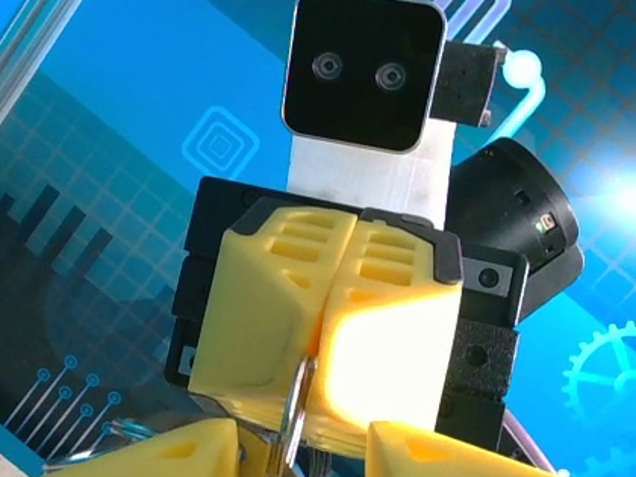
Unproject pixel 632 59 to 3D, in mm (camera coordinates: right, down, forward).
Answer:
(334, -190, 634)

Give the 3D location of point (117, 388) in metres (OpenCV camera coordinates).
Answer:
(-0.259, 0.193, 0.751)

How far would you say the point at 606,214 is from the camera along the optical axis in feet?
2.180

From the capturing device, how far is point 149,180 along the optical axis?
702 millimetres

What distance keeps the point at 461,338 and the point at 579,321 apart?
1.913ft

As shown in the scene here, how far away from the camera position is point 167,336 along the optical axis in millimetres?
733

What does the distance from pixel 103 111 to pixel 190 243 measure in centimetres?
58.4

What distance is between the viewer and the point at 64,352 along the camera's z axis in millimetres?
748

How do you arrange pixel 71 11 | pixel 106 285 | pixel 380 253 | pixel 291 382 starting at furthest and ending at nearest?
pixel 106 285
pixel 71 11
pixel 380 253
pixel 291 382

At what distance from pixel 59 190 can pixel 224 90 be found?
0.242m

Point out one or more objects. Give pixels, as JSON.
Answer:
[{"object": "thin silvery metal split ring", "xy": [294, 412]}]

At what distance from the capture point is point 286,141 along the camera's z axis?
0.680 meters

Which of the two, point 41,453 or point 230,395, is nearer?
point 230,395

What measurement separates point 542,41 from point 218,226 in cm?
57.8

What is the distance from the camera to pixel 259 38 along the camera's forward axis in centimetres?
66.3

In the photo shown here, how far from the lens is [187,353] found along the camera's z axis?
0.182 metres

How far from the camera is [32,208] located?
71.9 cm

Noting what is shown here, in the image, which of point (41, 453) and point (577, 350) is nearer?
point (577, 350)
